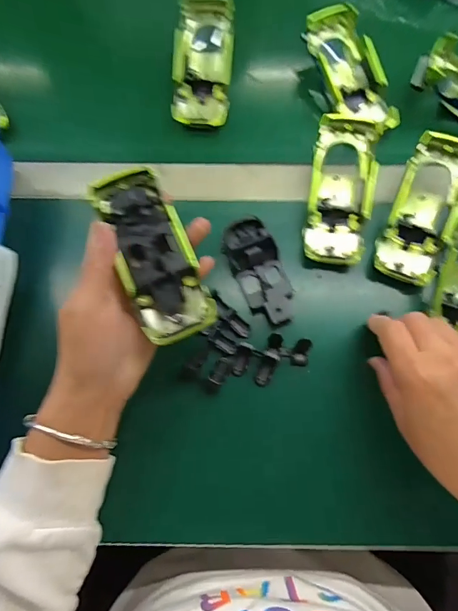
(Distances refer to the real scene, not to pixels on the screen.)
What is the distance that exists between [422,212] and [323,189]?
0.096 m

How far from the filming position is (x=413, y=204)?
37.7 cm

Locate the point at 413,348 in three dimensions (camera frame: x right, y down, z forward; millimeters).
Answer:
(127, 30, 270)

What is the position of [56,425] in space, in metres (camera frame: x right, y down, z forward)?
(-0.117, 0.082, 0.265)

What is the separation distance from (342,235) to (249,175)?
0.113 m

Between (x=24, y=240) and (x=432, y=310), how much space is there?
385 mm

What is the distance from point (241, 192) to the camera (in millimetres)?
396

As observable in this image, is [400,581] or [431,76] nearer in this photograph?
[400,581]

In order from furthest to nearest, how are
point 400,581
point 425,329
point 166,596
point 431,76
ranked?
point 431,76 > point 400,581 > point 166,596 > point 425,329

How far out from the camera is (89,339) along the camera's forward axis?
0.260 metres

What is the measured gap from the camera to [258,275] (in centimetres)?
35.8

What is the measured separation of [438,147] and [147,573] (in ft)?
1.571

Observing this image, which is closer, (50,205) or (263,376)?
(263,376)

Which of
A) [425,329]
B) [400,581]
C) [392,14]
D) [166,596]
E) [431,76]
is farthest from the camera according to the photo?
[392,14]

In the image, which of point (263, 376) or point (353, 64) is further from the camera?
point (353, 64)

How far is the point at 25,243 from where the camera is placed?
0.378 meters

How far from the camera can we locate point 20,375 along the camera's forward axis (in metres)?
0.354

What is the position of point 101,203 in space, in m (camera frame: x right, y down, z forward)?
(-0.099, -0.079, 0.304)

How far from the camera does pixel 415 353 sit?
26.6 centimetres

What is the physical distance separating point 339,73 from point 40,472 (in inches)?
18.46

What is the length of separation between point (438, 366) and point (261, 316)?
0.148 meters

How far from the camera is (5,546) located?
0.779ft

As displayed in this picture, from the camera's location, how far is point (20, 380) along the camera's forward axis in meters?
0.355
